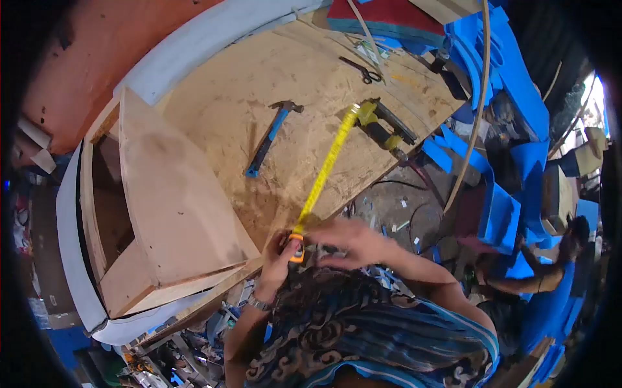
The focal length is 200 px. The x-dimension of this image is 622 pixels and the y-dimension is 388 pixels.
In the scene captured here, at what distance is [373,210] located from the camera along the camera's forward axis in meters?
1.405

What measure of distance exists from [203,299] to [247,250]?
248 millimetres

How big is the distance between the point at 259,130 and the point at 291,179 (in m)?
0.209

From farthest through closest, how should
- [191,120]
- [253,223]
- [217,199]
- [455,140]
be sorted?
[455,140] > [191,120] > [253,223] > [217,199]

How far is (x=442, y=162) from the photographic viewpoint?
1391 mm

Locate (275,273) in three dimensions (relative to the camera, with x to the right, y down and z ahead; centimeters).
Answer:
(-6.8, 14.0, 32.1)

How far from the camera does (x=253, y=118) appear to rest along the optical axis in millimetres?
631

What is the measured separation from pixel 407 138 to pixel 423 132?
8.5 cm

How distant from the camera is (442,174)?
1438 millimetres

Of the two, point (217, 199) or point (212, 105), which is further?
point (212, 105)

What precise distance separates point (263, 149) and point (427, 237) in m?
1.373

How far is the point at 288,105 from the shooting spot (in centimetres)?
62.5

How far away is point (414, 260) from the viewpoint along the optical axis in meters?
0.322

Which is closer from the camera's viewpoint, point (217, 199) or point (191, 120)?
point (217, 199)

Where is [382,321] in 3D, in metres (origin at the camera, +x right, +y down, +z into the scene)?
(0.089, 0.169, 0.209)

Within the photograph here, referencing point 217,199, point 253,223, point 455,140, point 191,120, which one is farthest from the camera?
point 455,140

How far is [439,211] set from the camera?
1.339 meters

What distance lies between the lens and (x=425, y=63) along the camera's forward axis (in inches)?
25.22

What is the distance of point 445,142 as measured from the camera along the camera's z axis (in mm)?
1397

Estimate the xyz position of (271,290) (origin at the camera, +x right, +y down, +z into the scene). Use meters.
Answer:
(-0.078, 0.176, 0.322)

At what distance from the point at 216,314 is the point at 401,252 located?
62.36 inches

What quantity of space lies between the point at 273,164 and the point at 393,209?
1093 millimetres
